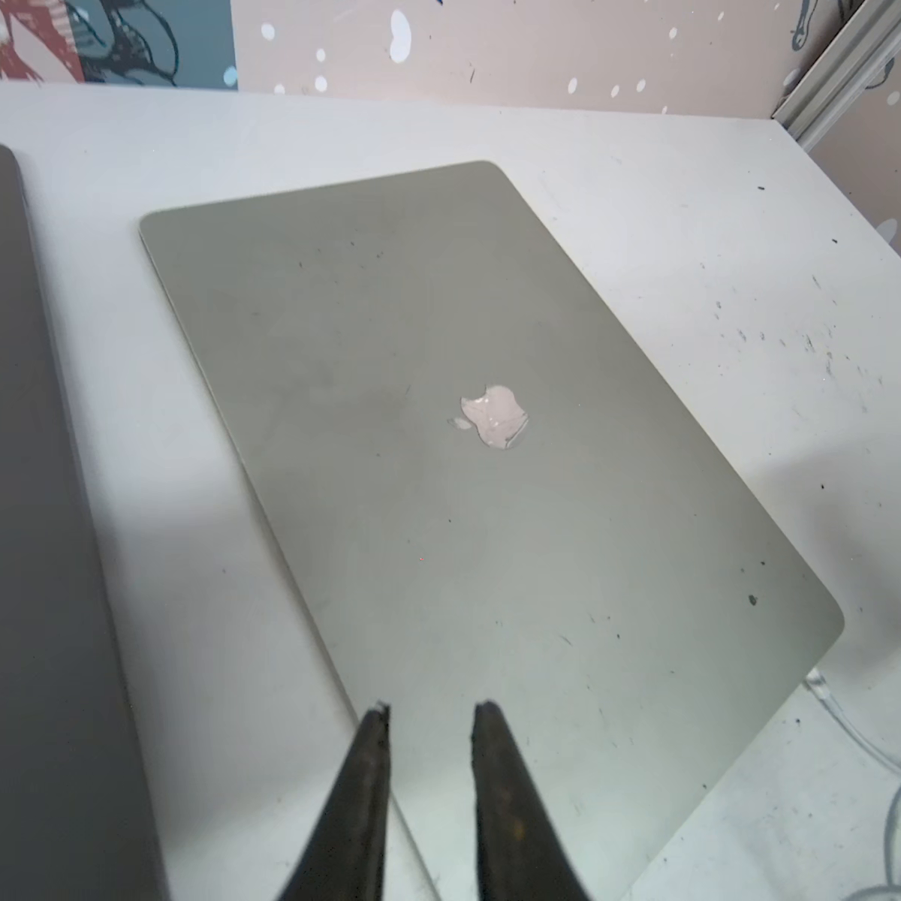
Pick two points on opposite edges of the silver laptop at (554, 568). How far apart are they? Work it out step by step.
True size ~ 30.1 cm
Edge pixels: (376, 178), (674, 830)
Size in pixels = sqrt((674 - 376)**2 + (830 - 178)**2) = 717 px
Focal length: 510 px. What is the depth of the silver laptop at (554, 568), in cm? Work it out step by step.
Distance = focal length * true size / size in pixels = 510 * 30.1 / 717 = 21.4 cm
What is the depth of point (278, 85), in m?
0.340
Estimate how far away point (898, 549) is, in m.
0.276
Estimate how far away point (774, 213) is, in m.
0.415
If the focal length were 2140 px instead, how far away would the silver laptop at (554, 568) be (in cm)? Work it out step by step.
Distance = focal length * true size / size in pixels = 2140 * 30.1 / 717 = 89.8 cm
